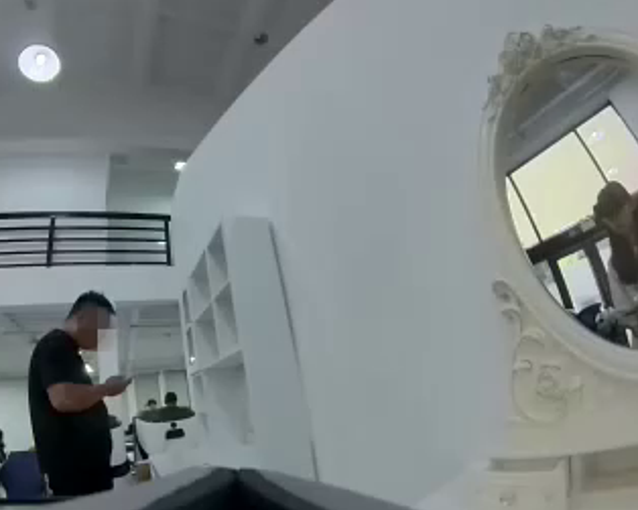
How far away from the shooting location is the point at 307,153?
4.538ft

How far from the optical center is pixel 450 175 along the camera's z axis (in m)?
0.838

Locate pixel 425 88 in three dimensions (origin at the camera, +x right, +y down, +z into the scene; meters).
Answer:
(0.326, -0.493, 0.902)

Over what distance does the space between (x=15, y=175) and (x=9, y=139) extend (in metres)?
0.548

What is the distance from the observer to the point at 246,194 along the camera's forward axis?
1.874 meters

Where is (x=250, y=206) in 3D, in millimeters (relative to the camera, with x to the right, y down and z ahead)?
(-395, -298, 1819)

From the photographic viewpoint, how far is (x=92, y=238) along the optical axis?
3.100 metres

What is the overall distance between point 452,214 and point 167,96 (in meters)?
5.437

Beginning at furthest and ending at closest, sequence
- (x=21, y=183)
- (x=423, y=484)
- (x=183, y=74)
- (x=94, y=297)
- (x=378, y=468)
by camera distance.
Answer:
1. (x=183, y=74)
2. (x=21, y=183)
3. (x=94, y=297)
4. (x=378, y=468)
5. (x=423, y=484)

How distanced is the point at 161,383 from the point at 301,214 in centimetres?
452.4

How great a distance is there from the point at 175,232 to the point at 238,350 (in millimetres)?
2712

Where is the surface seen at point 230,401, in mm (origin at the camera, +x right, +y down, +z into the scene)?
(-498, 859, 1610)

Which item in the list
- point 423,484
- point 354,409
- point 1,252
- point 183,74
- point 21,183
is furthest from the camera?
point 183,74

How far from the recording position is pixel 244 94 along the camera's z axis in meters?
2.009

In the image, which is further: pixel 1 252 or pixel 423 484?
pixel 1 252

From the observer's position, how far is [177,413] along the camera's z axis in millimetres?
2091

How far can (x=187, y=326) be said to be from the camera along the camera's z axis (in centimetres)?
190.4

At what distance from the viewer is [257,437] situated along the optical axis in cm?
102.7

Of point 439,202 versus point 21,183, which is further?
point 21,183

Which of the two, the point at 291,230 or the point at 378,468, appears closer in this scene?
the point at 378,468

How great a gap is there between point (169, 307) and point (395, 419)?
3410 mm

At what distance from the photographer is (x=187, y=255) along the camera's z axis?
296.8 cm

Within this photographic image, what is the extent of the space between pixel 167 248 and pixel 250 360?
3023mm
